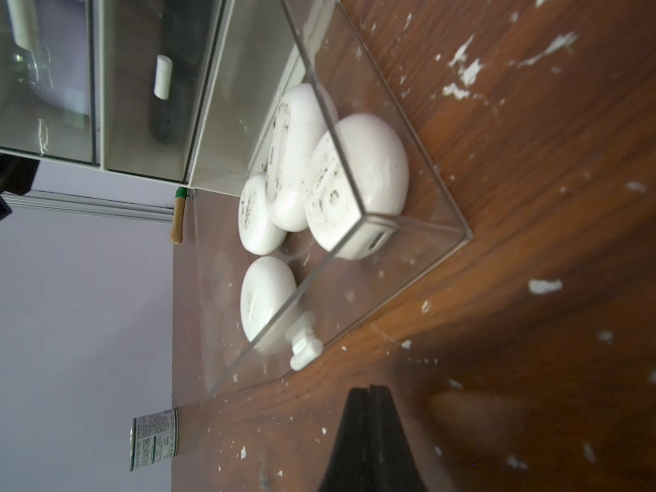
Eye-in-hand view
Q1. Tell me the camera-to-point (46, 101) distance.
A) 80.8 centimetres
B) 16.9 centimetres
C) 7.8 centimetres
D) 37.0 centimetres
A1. B)

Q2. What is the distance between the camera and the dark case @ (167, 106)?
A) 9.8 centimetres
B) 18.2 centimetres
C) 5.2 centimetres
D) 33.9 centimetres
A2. B)

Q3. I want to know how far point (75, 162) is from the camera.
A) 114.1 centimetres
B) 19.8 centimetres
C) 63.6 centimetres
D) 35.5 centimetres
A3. B)

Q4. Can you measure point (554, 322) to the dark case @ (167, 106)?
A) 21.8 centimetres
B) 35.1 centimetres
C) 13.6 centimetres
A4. A)

